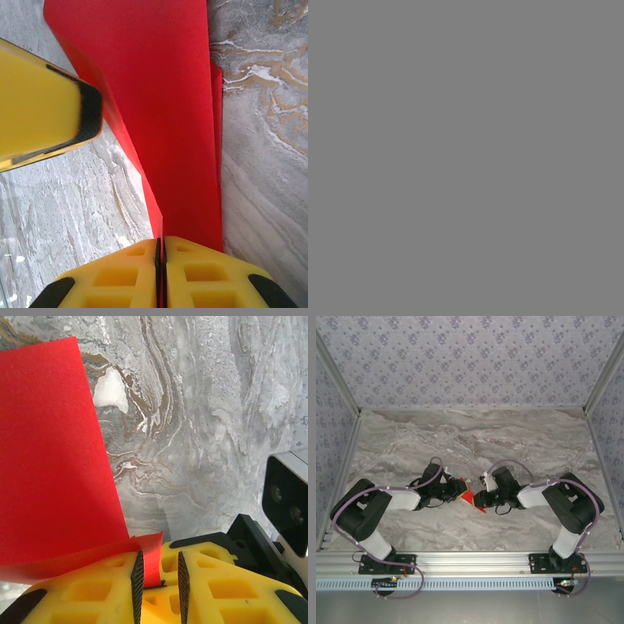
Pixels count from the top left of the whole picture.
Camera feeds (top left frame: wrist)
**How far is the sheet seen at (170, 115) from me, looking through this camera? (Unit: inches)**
3.7 in

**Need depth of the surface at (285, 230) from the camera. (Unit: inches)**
2.8 in

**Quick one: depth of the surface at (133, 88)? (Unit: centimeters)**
10.0 cm

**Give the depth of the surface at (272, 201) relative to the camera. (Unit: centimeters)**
7.4 cm

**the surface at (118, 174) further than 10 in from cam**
No

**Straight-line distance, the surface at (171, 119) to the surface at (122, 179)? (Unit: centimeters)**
4.6 cm

